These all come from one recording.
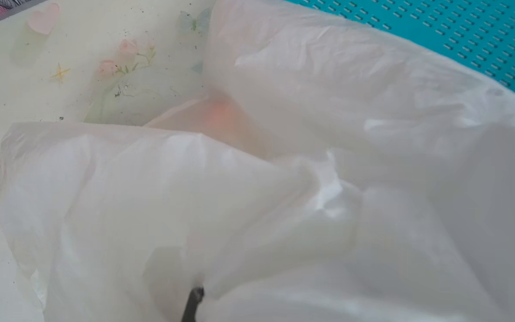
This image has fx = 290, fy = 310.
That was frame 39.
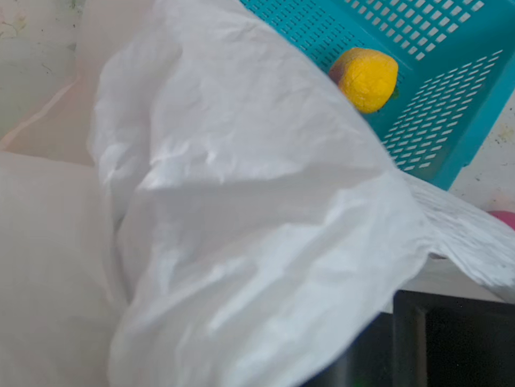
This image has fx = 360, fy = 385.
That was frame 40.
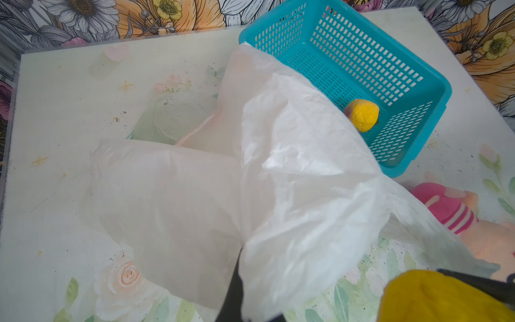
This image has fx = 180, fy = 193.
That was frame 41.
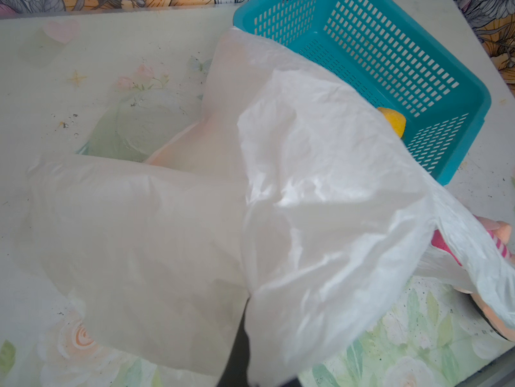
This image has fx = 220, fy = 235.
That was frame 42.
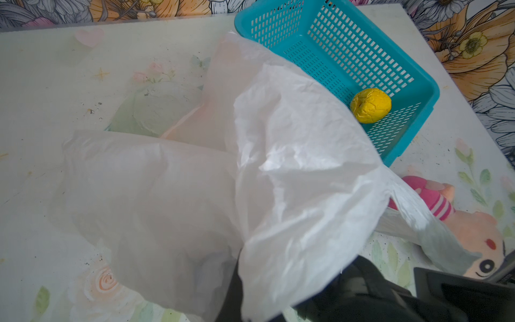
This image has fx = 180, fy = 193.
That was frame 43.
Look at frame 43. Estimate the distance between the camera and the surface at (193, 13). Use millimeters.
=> Around 466 mm
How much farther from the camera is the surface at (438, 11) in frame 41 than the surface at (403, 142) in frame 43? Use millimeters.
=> 305 mm
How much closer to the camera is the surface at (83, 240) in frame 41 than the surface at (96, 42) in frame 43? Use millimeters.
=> 87 mm
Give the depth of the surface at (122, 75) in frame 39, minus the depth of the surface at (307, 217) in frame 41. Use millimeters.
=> 284 mm
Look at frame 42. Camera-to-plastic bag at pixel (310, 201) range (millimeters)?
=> Around 84 mm
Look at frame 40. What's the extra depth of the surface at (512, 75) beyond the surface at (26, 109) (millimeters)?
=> Around 78 mm
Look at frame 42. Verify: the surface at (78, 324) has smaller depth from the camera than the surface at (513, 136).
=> Yes
